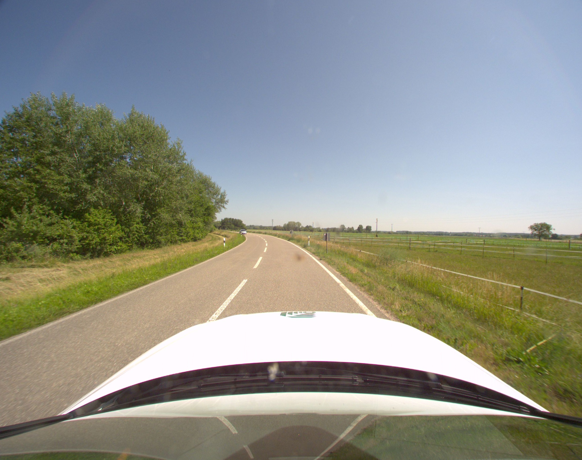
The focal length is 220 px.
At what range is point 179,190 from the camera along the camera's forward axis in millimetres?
26697

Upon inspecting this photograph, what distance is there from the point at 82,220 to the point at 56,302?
14804mm

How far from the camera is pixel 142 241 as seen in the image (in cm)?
2195

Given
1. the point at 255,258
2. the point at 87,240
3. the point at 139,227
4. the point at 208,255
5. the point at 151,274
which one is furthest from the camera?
the point at 139,227

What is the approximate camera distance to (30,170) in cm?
1510

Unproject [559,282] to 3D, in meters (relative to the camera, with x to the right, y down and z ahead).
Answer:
(15.14, 3.04, 12.45)

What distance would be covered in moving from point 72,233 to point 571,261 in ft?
164

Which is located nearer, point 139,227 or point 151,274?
point 151,274

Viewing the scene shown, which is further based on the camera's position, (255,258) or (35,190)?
(35,190)

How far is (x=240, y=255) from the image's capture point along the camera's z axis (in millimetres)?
13594

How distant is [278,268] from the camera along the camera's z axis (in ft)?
28.2

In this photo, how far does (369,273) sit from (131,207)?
66.5 feet

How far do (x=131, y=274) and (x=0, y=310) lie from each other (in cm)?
365

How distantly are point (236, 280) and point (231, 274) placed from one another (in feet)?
3.66

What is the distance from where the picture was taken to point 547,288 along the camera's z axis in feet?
33.2

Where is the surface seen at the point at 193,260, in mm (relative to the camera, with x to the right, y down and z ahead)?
(-5145, 1575, 11051)

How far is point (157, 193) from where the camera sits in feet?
78.0

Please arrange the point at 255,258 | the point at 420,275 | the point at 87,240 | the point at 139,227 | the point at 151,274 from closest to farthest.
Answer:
1. the point at 420,275
2. the point at 151,274
3. the point at 255,258
4. the point at 87,240
5. the point at 139,227

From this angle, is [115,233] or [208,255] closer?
[208,255]

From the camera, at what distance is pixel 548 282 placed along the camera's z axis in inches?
477

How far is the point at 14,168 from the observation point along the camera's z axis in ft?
42.5

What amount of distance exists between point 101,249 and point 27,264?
422cm

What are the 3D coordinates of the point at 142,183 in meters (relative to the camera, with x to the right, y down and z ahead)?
(-15.71, -4.61, 22.46)
